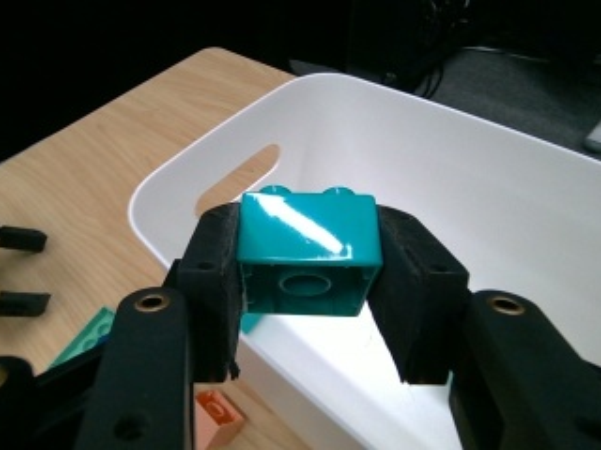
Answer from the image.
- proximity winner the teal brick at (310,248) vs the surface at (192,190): the teal brick at (310,248)
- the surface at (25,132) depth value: 78.3 cm
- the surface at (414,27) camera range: 143.9 cm
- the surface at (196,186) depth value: 26.1 cm
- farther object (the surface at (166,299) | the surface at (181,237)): the surface at (181,237)
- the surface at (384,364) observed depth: 30.0 cm
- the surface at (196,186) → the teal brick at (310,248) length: 18.3 cm
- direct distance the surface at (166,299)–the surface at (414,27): 159.3 cm
